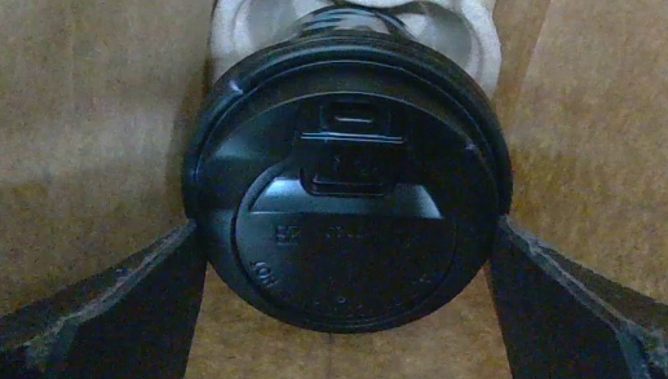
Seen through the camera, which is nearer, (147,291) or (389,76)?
(147,291)

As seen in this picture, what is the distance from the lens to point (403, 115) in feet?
0.438

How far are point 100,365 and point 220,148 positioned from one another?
0.201ft

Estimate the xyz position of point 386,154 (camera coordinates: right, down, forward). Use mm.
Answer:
(13, -9, 136)

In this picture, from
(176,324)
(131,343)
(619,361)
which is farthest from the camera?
(176,324)

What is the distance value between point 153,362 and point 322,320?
5.6cm

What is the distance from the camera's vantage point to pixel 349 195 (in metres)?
0.141

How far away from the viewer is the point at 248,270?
149mm

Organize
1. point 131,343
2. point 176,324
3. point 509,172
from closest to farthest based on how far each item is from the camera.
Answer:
point 131,343, point 176,324, point 509,172

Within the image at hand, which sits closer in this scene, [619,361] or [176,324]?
[619,361]

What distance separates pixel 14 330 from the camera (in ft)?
0.265

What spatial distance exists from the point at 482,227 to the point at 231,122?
6.9 centimetres

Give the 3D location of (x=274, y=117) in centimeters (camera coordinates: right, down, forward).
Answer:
(-1.4, -1.7, 13.3)

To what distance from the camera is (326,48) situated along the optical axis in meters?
0.137

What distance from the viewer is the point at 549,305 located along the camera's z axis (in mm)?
103

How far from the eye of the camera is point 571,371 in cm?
9.3

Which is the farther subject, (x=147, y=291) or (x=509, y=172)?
(x=509, y=172)

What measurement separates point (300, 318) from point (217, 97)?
0.064 metres

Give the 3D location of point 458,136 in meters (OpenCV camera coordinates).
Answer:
(0.030, -0.013, 0.135)

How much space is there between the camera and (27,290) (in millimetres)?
127

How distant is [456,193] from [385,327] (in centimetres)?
4.4

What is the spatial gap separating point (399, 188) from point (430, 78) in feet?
0.094

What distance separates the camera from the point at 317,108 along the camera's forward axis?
0.435 feet
